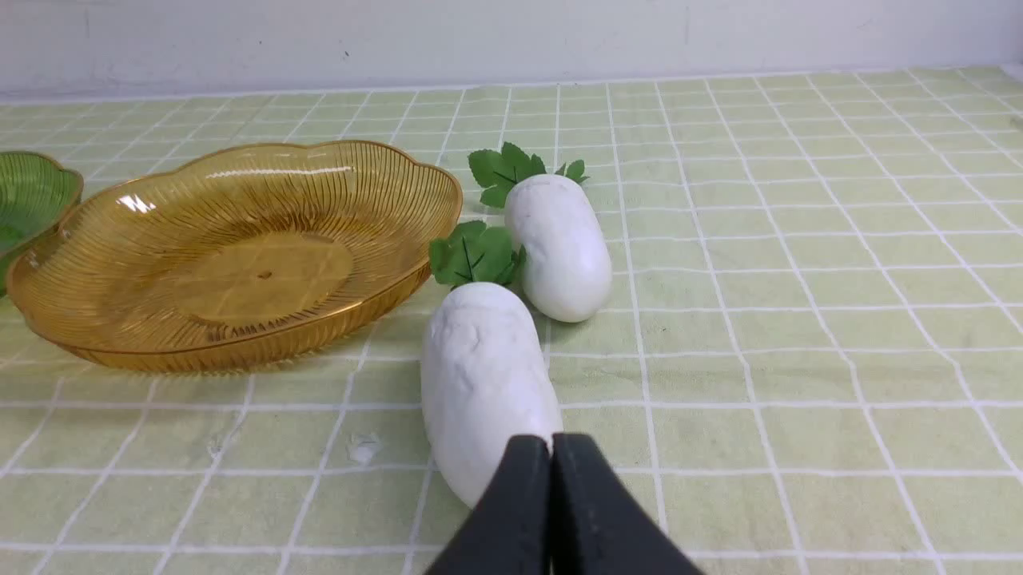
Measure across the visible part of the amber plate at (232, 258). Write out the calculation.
Real size: about 24.1 cm
Edge pixels: (30, 328), (460, 186)
Size in the image = sqrt((460 - 30)^2 + (328 - 186)^2) = 453 px
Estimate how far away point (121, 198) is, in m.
0.457
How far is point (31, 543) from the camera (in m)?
0.291
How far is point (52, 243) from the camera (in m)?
0.412
